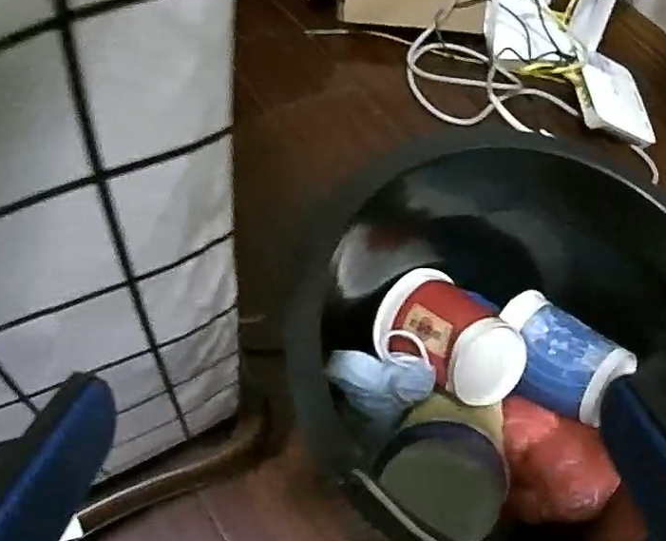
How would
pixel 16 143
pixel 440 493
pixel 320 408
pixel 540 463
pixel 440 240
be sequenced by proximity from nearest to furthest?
pixel 16 143 → pixel 320 408 → pixel 440 493 → pixel 540 463 → pixel 440 240

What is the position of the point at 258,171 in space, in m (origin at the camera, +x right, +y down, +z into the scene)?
(-0.076, -0.100, 0.589)

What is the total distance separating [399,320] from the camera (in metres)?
0.35

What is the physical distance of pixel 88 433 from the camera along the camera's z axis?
0.11 meters

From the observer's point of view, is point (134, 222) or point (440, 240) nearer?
point (134, 222)

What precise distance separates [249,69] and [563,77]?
0.41 m

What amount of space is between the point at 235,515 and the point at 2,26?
403 mm

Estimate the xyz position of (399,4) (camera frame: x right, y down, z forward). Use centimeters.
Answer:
(8.5, -34.2, 69.4)

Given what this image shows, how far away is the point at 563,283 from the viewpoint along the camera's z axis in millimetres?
378

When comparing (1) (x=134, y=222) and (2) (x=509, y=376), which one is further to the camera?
(2) (x=509, y=376)

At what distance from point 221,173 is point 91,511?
0.923 feet

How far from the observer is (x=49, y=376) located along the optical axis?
0.521 feet

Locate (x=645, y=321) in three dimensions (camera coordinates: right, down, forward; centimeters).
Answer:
(19.6, 3.6, 33.1)

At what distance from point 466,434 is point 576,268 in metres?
0.13

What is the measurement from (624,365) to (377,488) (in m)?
0.21

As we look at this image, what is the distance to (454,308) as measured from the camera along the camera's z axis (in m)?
0.34

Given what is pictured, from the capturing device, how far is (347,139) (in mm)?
626

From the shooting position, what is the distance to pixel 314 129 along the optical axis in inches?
24.79

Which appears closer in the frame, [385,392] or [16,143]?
[16,143]

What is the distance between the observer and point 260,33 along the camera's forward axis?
71.4 centimetres

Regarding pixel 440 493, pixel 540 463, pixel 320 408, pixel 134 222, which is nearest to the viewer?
pixel 134 222

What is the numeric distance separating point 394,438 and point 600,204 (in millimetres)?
185

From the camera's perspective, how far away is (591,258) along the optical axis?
1.145ft
